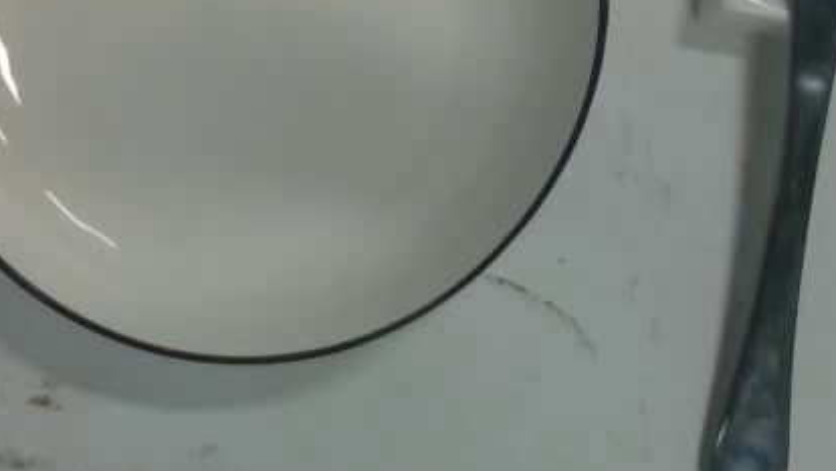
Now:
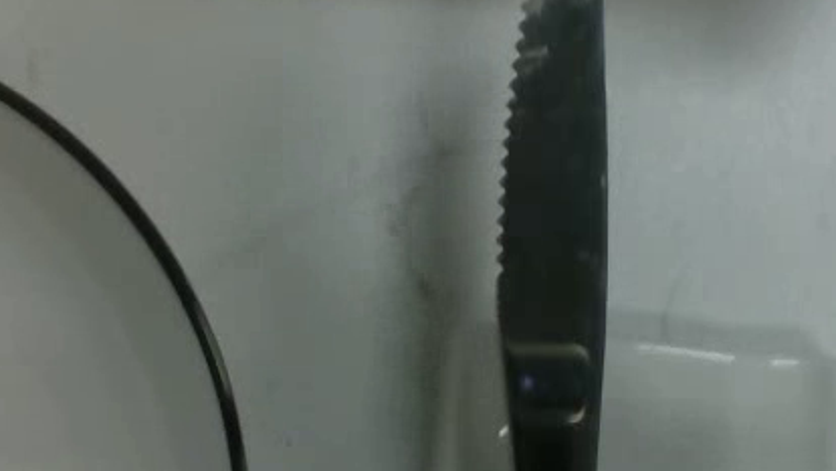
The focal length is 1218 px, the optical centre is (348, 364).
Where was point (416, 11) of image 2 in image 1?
out of view
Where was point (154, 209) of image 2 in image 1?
out of view
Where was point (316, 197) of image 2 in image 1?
out of view
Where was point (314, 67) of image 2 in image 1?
out of view
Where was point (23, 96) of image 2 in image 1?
out of view
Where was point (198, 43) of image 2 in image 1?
out of view
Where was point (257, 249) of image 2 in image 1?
out of view
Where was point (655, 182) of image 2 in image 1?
out of view
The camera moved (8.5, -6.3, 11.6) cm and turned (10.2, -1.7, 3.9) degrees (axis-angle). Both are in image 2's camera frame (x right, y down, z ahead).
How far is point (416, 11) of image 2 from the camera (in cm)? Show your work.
Match in image 1: out of view, so can't triangulate
Depth by eye ≈ 23.6 cm
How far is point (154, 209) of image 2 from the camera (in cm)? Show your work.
Match in image 1: out of view, so can't triangulate
Depth by eye ≈ 23.2 cm
